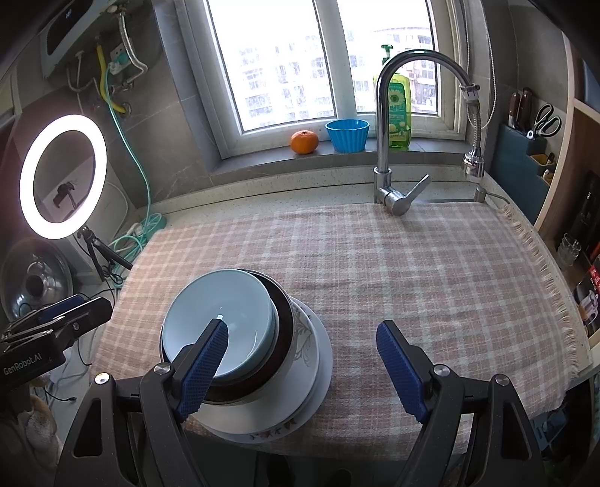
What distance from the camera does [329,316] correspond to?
0.305m

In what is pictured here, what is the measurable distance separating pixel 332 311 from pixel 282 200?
1.175 feet

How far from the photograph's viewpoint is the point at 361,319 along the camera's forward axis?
294 millimetres

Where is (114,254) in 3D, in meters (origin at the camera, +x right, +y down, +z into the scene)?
(-0.467, -0.014, 0.438)

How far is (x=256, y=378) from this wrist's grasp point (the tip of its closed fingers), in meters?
0.072

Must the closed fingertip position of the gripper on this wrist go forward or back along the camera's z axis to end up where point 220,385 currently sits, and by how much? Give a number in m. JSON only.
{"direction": "forward", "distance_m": 0.024}

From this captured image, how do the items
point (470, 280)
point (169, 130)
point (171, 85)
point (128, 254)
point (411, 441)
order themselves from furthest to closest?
point (128, 254) → point (169, 130) → point (171, 85) → point (470, 280) → point (411, 441)

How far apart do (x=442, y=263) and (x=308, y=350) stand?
25.4cm

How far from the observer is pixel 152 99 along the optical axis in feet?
1.306

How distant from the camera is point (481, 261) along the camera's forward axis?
31.0cm

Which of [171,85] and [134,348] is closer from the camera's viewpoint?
[134,348]

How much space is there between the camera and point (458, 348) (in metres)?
0.234

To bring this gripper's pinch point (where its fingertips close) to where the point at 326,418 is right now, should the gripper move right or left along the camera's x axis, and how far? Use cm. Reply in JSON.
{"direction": "right", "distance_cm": 2.7}

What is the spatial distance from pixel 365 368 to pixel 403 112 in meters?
0.546

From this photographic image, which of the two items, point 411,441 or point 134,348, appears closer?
point 411,441

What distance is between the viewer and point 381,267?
343mm

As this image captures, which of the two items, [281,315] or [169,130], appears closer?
[281,315]

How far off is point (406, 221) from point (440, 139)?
0.399 metres

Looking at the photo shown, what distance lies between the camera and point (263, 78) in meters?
0.504

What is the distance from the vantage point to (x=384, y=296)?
309mm

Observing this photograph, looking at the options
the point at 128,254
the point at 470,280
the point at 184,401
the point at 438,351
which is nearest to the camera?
the point at 184,401

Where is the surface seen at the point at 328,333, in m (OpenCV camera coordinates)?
(0.035, 0.095, 0.290)

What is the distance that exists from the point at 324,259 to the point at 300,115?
1.574ft

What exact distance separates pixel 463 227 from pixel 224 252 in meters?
0.471

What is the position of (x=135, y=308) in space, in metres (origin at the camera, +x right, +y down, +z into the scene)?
(-0.338, 0.098, 0.375)

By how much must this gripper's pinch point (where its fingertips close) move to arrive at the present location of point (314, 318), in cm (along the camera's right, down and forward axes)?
(1.5, 3.4, 14.6)

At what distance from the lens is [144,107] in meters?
0.412
